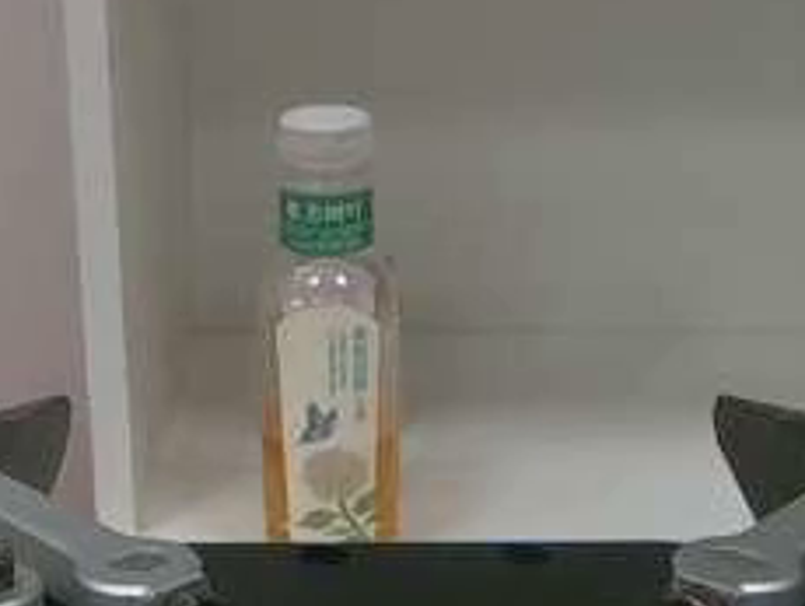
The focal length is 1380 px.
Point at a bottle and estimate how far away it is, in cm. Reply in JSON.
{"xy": [330, 288], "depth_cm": 58.4}
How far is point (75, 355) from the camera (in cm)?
89.4
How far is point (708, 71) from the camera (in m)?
0.823
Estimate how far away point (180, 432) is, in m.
0.744
